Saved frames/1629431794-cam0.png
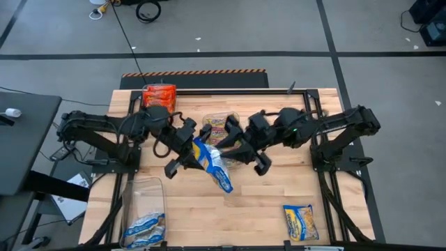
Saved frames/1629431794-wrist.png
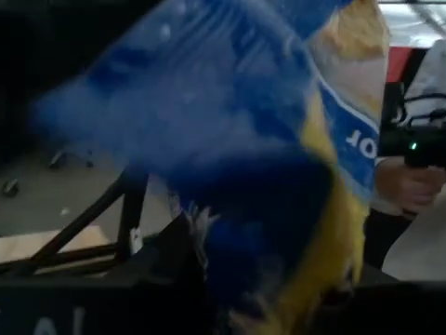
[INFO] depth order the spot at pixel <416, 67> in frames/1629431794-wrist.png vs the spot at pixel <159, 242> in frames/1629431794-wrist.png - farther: spot at pixel <416, 67> in frames/1629431794-wrist.png
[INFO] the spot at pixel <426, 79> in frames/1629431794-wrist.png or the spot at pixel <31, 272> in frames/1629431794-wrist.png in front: spot at pixel <31, 272> in frames/1629431794-wrist.png
